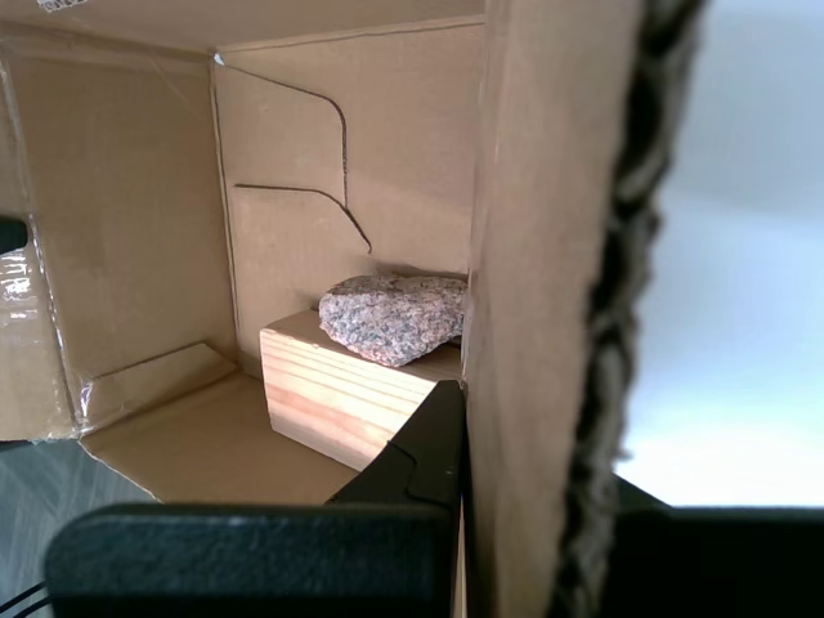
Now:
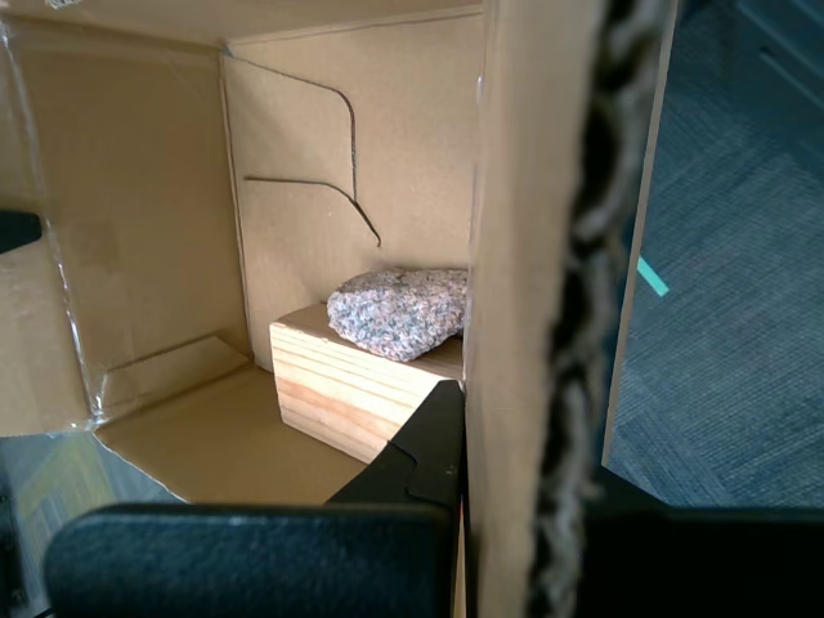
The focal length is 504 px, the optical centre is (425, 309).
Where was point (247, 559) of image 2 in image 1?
on the gripper
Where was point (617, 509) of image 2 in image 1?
on the gripper
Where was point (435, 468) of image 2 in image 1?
on the gripper
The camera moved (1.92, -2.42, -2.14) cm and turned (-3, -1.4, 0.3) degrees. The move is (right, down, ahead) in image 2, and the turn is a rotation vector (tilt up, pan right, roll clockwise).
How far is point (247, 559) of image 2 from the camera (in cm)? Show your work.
Same point in image 1: it moves with the camera, so can't triangulate
Estimated depth ~ 3.6 cm
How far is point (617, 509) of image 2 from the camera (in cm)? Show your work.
Same point in image 1: it moves with the camera, so can't triangulate
Estimated depth ~ 5.8 cm
